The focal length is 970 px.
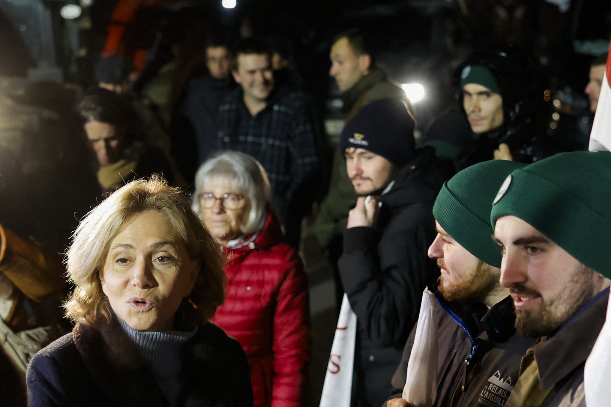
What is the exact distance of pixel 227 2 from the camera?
17.7m

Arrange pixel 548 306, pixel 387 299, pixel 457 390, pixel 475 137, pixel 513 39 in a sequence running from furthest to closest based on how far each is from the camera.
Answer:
pixel 513 39 > pixel 475 137 > pixel 387 299 > pixel 457 390 > pixel 548 306

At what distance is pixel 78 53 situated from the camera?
8.56 m

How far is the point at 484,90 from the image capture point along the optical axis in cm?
550

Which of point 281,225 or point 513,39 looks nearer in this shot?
point 281,225

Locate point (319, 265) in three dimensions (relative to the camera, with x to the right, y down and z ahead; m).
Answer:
(0.13, 0.61, 9.55)

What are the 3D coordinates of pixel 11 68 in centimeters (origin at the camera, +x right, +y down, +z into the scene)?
(-256, -119, 826)

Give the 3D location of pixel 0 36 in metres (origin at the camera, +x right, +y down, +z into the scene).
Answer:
(-2.67, -1.48, 8.28)

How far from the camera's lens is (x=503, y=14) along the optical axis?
11.3m

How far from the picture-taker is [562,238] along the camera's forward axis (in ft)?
8.43

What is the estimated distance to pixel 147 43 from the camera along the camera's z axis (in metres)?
8.88

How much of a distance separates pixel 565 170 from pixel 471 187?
0.56 metres

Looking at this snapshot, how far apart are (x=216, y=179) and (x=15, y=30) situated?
4.93 m

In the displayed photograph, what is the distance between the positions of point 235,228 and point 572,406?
7.22 ft

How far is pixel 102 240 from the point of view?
2.90 m

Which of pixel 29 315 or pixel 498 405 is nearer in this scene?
pixel 498 405

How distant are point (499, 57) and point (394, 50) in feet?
28.7

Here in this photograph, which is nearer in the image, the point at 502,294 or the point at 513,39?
the point at 502,294

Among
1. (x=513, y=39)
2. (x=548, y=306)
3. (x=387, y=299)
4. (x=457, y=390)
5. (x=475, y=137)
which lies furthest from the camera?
(x=513, y=39)

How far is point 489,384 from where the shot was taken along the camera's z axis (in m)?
2.86

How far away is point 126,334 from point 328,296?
18.9 ft

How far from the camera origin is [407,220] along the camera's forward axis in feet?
13.7

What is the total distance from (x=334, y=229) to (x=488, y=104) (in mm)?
1140
